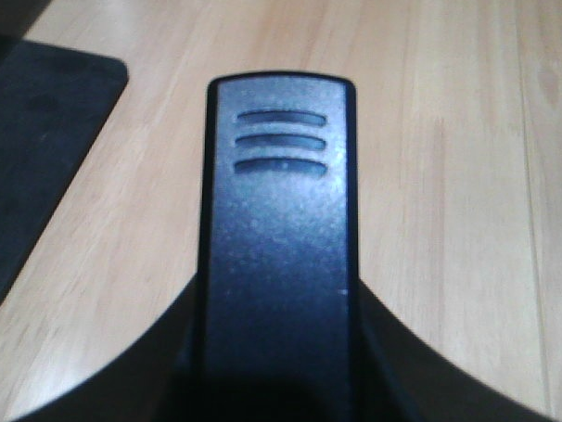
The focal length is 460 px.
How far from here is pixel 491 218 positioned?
26.4cm

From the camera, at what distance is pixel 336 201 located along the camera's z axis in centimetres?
8.9

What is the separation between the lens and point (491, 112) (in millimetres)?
303

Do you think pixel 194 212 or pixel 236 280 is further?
pixel 194 212

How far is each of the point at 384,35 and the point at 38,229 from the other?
27.2 centimetres

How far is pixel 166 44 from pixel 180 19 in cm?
3.1

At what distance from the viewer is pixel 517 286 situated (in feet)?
0.801

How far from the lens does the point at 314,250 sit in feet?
0.284

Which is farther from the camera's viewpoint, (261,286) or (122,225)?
(122,225)

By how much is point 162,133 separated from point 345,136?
0.752 feet

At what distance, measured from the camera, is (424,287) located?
0.800ft

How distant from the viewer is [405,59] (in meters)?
0.330

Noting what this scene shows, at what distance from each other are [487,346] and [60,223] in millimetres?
240

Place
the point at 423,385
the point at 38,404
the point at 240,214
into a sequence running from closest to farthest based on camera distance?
1. the point at 423,385
2. the point at 240,214
3. the point at 38,404

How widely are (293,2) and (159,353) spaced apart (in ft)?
1.155

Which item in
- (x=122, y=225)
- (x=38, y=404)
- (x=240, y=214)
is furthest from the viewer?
(x=122, y=225)

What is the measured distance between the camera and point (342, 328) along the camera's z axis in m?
0.082

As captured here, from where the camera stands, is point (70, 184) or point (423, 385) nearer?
point (423, 385)

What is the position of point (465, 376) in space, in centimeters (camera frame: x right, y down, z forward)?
(2.8, 2.5, 7.1)

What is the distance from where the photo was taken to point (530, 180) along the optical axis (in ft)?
0.906

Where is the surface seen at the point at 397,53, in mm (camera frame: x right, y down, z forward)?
(85, -116, 334)

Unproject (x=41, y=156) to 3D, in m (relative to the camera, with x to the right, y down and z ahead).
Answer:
(-0.150, -0.034, 0.286)
